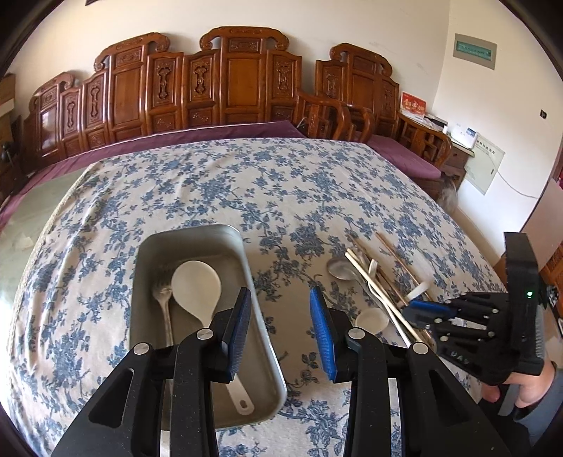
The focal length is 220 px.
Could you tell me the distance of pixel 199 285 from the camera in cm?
22.0

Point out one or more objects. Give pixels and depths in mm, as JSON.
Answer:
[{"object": "white rice paddle", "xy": [197, 288], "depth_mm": 218}, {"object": "metal fork", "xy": [163, 306], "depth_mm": 205}, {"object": "blue floral cloth", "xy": [246, 183], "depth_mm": 420}, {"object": "metal tray", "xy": [260, 323], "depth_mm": 182}]

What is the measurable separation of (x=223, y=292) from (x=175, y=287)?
0.186 ft

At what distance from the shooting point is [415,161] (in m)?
0.98

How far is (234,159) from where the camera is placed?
49.9cm

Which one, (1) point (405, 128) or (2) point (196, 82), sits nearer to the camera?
(2) point (196, 82)

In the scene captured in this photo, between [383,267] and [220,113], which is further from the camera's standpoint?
[220,113]

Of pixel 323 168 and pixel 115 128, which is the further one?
pixel 115 128

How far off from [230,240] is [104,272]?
0.20m

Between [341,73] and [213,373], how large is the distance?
157.6cm

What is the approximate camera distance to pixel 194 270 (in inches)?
8.86

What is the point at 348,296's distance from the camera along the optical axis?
0.847 feet

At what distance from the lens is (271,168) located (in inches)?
18.78

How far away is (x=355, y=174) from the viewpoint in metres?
0.51

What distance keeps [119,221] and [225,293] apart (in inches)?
9.64

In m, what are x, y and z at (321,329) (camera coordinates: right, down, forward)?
(0.017, 0.039, 0.086)

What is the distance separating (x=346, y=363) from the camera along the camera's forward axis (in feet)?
0.21

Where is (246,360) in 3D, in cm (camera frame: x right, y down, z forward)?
(-3.5, 12.1, 19.0)
